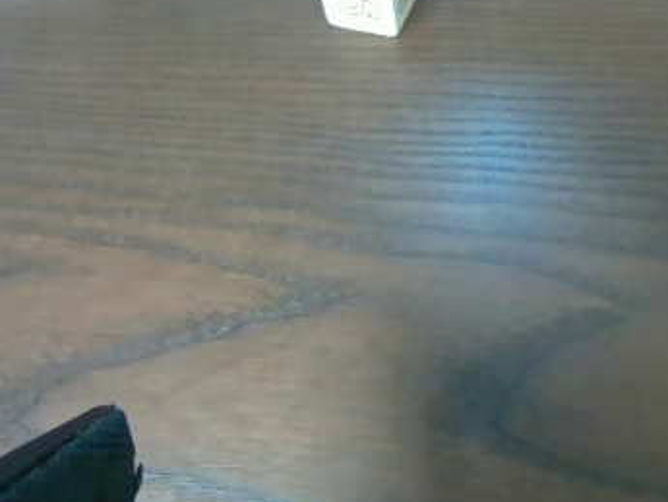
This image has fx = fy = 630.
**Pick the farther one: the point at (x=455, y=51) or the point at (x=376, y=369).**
point at (x=455, y=51)

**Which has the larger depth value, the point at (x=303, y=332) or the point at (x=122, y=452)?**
point at (x=303, y=332)

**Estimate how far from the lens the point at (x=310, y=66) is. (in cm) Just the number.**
23.7

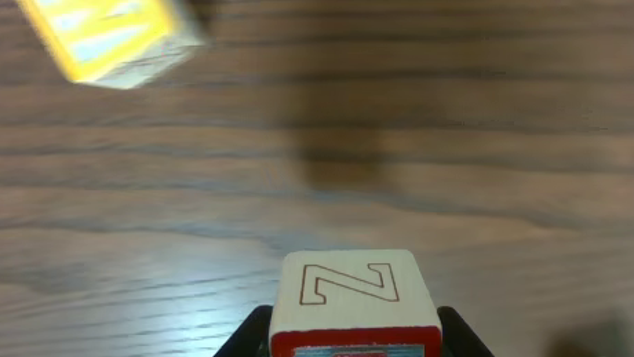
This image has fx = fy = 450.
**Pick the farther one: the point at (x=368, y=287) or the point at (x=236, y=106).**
point at (x=236, y=106)

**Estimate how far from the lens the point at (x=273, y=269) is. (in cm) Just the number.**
15.6

